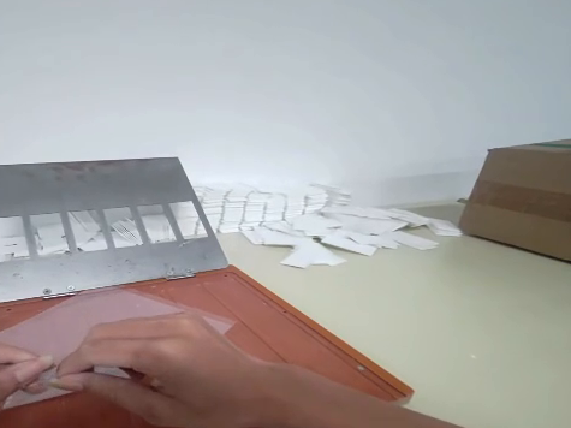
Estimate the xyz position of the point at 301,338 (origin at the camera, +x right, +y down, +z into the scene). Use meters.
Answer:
(0.014, 0.152, 0.354)

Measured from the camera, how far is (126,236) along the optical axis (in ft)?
1.783

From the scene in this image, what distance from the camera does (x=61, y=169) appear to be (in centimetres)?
45.4

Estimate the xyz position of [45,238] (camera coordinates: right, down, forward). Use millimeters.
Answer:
(-391, 48, 550)

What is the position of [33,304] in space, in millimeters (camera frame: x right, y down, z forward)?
(-261, 126, 336)

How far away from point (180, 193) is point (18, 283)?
263 mm

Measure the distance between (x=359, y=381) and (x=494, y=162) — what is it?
21.76 inches

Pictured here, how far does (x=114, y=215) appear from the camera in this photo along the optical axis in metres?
0.592

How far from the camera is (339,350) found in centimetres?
34.4

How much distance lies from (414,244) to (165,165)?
42.2 centimetres

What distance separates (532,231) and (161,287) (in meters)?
0.567

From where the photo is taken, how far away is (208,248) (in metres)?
0.486

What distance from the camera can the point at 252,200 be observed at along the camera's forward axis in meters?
0.687

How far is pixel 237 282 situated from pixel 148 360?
279mm

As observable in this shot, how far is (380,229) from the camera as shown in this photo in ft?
2.404

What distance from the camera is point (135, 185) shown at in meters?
0.494

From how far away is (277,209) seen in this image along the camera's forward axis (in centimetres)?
72.5
